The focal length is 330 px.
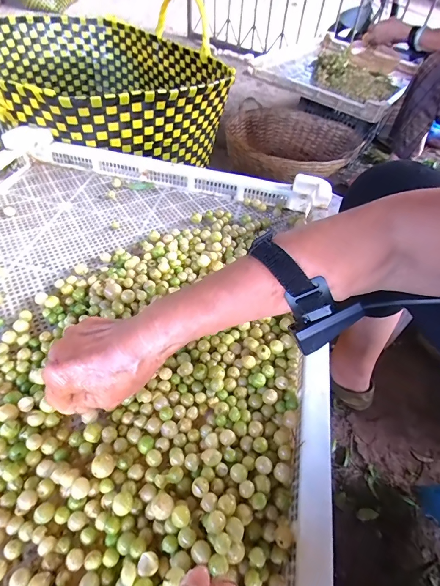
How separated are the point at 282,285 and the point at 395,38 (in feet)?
5.82

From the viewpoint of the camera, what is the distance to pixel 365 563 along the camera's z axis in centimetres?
54.5

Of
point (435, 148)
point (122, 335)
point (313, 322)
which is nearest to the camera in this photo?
point (122, 335)

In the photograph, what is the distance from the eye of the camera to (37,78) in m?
1.05

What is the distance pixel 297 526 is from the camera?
26.5 cm

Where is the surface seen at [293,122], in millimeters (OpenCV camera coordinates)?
(350, -814, 1567)

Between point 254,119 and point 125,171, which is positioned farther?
point 254,119

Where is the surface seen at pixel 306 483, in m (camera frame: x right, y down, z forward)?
(0.075, 0.163, 0.282)

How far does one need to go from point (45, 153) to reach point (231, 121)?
962 mm

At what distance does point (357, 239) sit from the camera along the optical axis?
27.2cm

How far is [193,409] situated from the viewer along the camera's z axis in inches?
13.54

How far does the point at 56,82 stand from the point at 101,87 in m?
0.14

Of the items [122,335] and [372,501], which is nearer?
[122,335]

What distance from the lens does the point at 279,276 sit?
0.884 ft

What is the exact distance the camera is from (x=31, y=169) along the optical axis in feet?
2.11

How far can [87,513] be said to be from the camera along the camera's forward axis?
281mm

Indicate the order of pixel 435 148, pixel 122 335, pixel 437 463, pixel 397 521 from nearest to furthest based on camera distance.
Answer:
pixel 122 335 → pixel 397 521 → pixel 437 463 → pixel 435 148

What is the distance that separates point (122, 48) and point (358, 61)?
46.36 inches

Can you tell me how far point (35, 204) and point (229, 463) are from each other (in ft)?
1.72

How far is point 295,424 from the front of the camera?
324mm

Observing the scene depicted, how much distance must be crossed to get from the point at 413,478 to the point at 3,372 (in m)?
0.72

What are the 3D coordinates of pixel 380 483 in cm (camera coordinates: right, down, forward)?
(30.5, 36.4, 62.6)

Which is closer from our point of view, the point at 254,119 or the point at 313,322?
the point at 313,322
